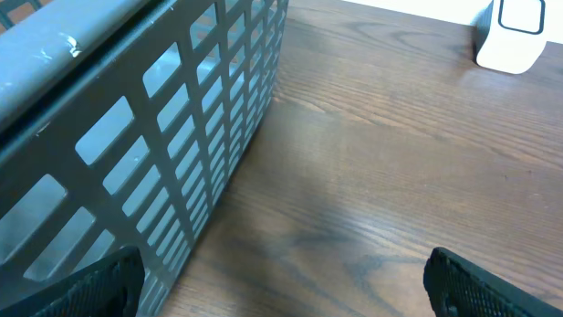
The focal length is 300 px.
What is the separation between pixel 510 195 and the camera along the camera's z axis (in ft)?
1.225

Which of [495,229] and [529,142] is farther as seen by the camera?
[529,142]

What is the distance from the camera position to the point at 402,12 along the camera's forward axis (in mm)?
606

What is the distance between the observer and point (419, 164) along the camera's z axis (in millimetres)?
390

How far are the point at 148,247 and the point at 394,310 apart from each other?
244 mm

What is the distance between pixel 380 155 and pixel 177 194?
28.8 centimetres

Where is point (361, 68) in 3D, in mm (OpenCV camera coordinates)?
(134, -150, 495)

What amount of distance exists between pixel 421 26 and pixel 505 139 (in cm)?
28.1

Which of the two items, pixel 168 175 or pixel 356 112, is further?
pixel 356 112

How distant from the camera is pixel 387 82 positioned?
47.9 centimetres

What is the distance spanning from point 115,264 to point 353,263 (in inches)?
10.71

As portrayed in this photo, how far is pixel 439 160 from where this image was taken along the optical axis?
397 mm

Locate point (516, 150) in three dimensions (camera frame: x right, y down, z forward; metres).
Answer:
(0.336, -0.012, 0.417)

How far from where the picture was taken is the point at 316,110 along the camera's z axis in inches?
17.05

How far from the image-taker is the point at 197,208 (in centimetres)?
24.4

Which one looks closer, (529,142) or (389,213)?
(389,213)

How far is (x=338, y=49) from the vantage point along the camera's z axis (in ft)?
1.708

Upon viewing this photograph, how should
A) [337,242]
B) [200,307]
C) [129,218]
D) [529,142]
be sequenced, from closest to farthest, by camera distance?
[129,218] → [200,307] → [337,242] → [529,142]

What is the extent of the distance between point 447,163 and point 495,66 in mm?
251

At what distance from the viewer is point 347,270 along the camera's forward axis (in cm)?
30.9

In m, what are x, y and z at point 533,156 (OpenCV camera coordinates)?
(0.356, -0.003, 0.412)

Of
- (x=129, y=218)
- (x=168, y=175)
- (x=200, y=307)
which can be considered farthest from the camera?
(x=200, y=307)

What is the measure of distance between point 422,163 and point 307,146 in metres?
0.156
